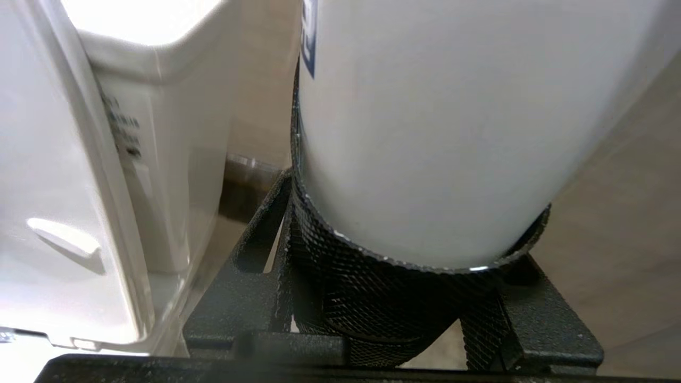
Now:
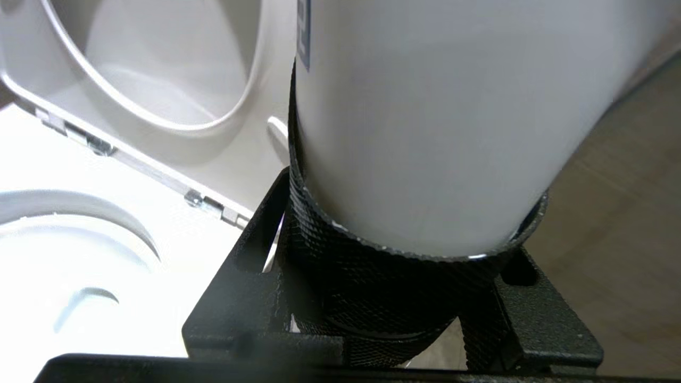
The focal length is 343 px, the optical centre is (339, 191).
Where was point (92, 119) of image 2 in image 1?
out of view
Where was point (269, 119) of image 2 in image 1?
[32, 223]
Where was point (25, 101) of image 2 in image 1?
out of view
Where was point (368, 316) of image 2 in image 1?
on the gripper
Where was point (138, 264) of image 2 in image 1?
out of view
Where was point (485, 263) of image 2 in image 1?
on the gripper
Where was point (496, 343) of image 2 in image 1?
on the gripper
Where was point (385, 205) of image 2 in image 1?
moved
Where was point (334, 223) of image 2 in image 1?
on the gripper
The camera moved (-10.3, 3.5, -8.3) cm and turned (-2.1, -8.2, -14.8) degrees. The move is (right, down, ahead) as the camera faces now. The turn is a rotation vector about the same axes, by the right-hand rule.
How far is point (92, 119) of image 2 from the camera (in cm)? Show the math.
Match in image 1: out of view, so can't triangulate
Depth ~ 43.8 cm
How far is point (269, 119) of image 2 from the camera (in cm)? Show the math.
Match in image 1: (32, 223)
Lens distortion: small
Without the rotation = (32, 223) rotated by (2.1, 8.2, 14.8) degrees = (113, 143)
Disparity in x = 113 - 269 = -156 px
Pixels from centre = 113 - 339 = -226 px
Depth = (focal length * move right - pixels from centre * move ahead) / disparity = (343 * (-10.3) - (-226) * (-8.3)) / (-156) = (-3532.9 - 1875.8) / (-156) = -5408.7 / (-156) = 34.7 cm
